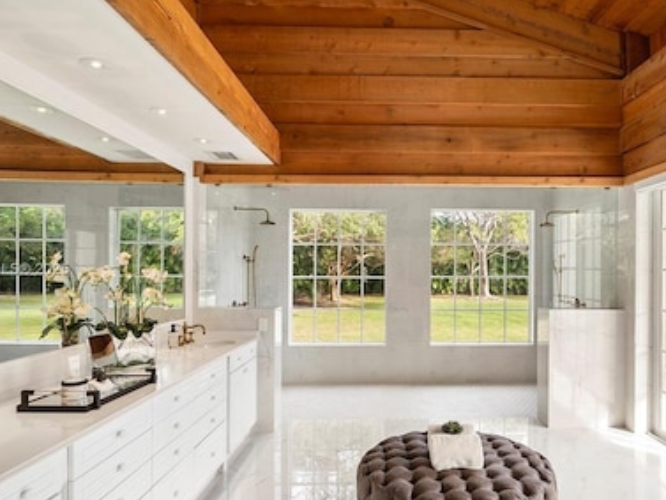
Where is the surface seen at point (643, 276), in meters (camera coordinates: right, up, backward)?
(2.79, -0.23, -4.57)

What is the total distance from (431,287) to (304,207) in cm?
191

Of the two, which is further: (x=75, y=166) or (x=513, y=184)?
(x=513, y=184)

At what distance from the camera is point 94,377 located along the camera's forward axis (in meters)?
2.91

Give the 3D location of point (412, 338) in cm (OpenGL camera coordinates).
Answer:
(104, -114, -691)

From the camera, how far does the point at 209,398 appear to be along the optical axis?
11.7ft

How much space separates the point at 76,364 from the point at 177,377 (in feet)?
1.81

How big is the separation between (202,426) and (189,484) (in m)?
0.35

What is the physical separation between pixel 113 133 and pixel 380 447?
2.44 metres

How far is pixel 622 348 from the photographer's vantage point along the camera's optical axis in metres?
4.80

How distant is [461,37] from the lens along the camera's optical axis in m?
4.75

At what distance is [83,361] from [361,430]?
9.31 ft

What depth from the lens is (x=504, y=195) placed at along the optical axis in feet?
22.3

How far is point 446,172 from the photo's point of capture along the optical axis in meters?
4.90

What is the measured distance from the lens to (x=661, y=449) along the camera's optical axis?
4143 mm

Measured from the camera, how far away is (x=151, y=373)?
10.0 ft

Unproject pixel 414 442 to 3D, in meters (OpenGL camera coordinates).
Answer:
(0.48, -1.13, -3.12)

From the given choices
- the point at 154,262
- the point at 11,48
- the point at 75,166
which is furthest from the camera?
the point at 154,262

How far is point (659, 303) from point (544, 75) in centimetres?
228

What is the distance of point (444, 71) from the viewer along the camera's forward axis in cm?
482

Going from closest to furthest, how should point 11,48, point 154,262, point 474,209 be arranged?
point 11,48, point 154,262, point 474,209

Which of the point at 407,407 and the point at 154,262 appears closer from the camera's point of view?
the point at 154,262

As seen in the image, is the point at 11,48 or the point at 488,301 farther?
the point at 488,301
